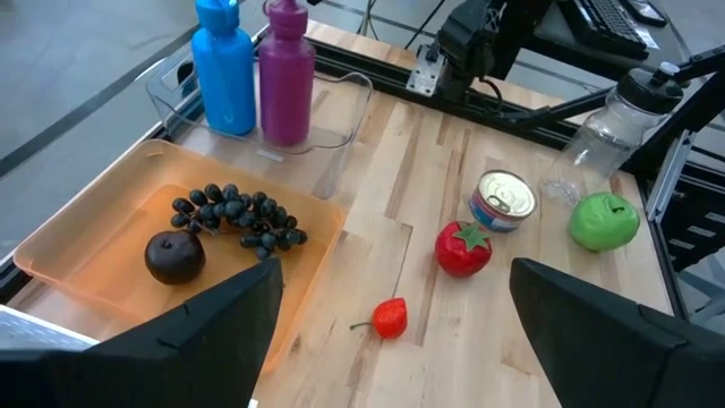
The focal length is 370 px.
Test item: indicate whether the plum @ [173, 255] is located left or right of the gripper.
Options: left | right
=> left
What's the camera depth reading for the plum @ [173, 255]?
Options: 36.0 cm | 22.8 cm
=> 36.0 cm
